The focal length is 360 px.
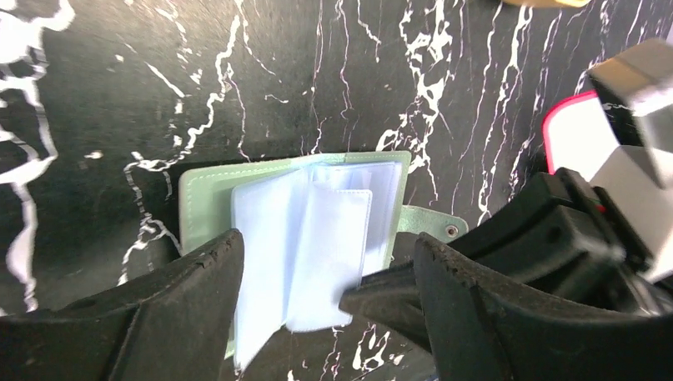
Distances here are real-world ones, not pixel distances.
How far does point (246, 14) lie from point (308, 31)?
3.3 cm

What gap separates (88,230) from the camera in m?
0.149

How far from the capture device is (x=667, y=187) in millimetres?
128

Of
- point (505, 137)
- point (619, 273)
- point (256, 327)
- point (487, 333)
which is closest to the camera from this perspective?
point (487, 333)

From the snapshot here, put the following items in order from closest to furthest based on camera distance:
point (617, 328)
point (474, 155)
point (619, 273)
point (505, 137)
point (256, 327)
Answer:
1. point (617, 328)
2. point (619, 273)
3. point (256, 327)
4. point (474, 155)
5. point (505, 137)

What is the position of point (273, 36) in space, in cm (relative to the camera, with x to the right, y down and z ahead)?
(-3.0, -7.3, 17.1)

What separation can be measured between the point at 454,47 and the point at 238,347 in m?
0.235

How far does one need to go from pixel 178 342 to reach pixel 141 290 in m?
0.015

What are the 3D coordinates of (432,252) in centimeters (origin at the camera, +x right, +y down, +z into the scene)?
(3.2, 2.1, 12.1)

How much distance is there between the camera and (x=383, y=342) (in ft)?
1.036

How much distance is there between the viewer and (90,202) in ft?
0.480

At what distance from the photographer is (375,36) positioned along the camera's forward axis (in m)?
0.207

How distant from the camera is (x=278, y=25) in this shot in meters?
0.171

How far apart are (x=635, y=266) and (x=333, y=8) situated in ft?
0.566

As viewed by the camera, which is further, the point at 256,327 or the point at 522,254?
the point at 256,327

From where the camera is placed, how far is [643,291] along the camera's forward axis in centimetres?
12.0

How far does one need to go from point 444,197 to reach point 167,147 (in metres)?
0.219

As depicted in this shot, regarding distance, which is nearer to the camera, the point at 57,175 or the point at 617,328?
the point at 617,328

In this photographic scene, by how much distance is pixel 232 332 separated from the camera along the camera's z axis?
19.0 centimetres

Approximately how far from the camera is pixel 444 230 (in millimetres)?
256

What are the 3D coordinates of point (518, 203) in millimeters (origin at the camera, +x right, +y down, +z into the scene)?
(82, 6, 163)

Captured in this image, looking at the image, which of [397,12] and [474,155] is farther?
[474,155]

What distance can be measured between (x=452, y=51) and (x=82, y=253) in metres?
0.246
